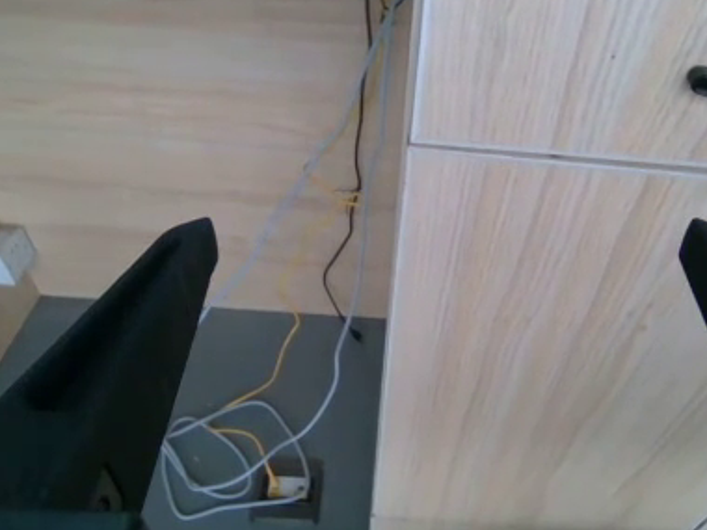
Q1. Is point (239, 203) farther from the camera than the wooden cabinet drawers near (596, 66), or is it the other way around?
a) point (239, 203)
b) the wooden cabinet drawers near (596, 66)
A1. a

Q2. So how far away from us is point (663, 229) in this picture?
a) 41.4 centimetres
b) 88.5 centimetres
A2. a

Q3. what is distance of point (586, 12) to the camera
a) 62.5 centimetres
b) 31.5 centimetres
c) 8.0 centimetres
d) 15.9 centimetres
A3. b

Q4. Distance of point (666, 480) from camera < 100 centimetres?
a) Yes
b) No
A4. a

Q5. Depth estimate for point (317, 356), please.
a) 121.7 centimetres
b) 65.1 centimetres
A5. a

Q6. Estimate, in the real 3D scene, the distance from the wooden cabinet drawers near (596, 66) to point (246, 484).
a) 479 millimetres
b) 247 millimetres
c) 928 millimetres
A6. c

